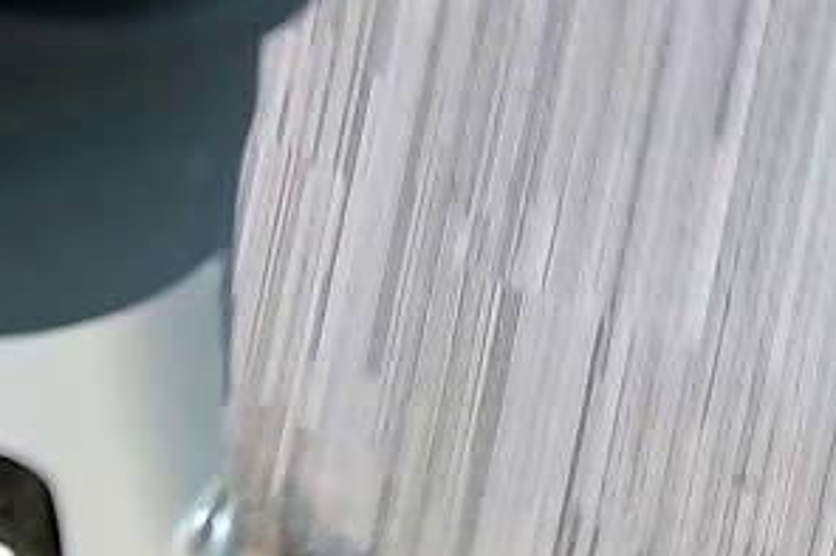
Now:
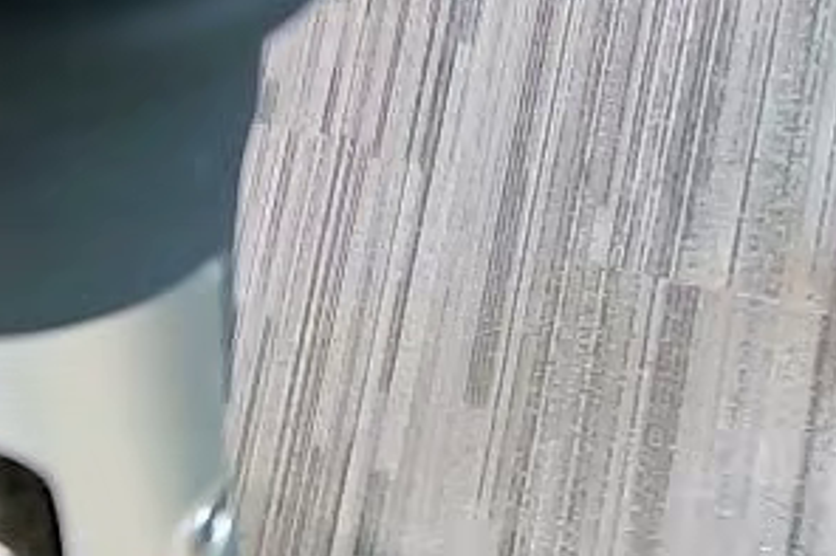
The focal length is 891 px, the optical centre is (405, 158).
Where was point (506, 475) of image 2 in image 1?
[390, 431]
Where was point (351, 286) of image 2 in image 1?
[292, 275]
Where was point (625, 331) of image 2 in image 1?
[472, 324]
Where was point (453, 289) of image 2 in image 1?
[361, 281]
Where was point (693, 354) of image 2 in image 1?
[516, 342]
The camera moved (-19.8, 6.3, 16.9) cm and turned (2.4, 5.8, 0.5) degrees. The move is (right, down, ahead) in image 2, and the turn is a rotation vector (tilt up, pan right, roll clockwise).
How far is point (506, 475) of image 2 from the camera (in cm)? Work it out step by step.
Match in image 1: (390, 431)
Lens distortion: small
Without the rotation = (390, 431) rotated by (-2.4, -5.8, -0.5) degrees = (301, 475)
Disparity in x = 301 - 506 = -205 px
Pixels from centre = 301 - 405 = -104 px
Depth = (focal length · move right - pixels from centre · move ahead) / disparity = (891 · (-19.8) - (-104) · 16.9) / (-205) = (-17641.8 - (-1757.6)) / (-205) = -15884.2 / (-205) = 77.5 cm
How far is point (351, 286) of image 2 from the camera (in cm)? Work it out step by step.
Match in image 1: (292, 275)
Lens distortion: small
Without the rotation = (292, 275) rotated by (-2.4, -5.8, -0.5) degrees = (199, 317)
Disparity in x = 199 - 351 = -152 px
Pixels from centre = 199 - 405 = -206 px
Depth = (focal length · move right - pixels from centre · move ahead) / disparity = (891 · (-19.8) - (-206) · 16.9) / (-152) = (-17641.8 - (-3481.4)) / (-152) = -14160.4 / (-152) = 93.2 cm
